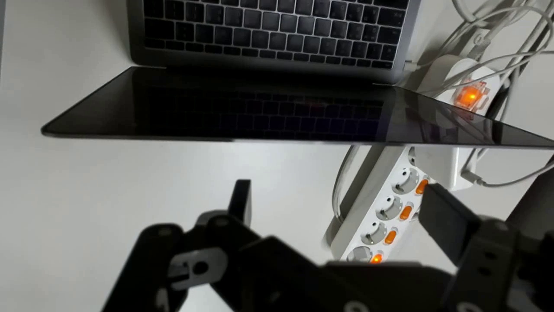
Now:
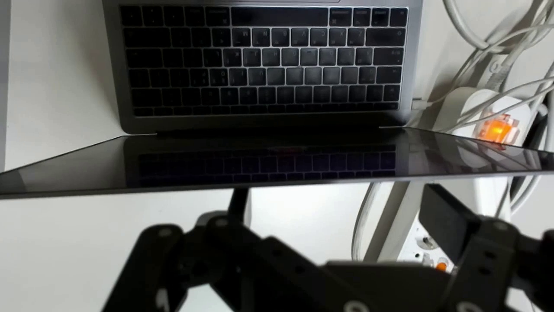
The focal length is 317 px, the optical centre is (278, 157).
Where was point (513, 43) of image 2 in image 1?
[495, 20]
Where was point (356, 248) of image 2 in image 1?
[338, 192]
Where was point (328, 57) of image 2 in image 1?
[338, 11]
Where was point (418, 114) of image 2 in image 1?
[407, 75]
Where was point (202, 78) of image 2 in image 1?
[218, 15]
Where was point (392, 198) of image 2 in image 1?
[373, 150]
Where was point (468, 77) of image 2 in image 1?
[454, 46]
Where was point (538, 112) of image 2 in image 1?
[502, 85]
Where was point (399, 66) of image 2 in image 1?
[399, 28]
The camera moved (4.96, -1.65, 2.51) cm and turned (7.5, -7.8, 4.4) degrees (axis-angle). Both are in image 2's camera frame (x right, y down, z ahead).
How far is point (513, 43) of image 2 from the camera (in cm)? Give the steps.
In image 1: (495, 20)
Lens distortion: small
Corrected for the turn = (495, 20) rotated by (-7.5, 7.8, -4.4) degrees = (540, 37)
Parallax in x = 540 - 513 = 27 px
Pixels from centre = 540 - 278 = 262 px
Depth = (focal length × move right - pixels from centre × move ahead) / parallax = (317 × 4.96 - 262 × 2.51) / 27 = (1572.32 - 657.62) / 27 = 914.7 / 27 = 33.9 cm
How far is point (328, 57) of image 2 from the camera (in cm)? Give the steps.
In image 1: (338, 11)
Lens distortion: small
Corrected for the turn = (338, 11) rotated by (-7.5, 7.8, -4.4) degrees = (370, 49)
Parallax in x = 370 - 328 = 42 px
Pixels from centre = 370 - 278 = 92 px
Depth = (focal length × move right - pixels from centre × move ahead) / parallax = (317 × 4.96 - 92 × 2.51) / 42 = (1572.32 - 230.92) / 42 = 1341.4 / 42 = 31.9 cm
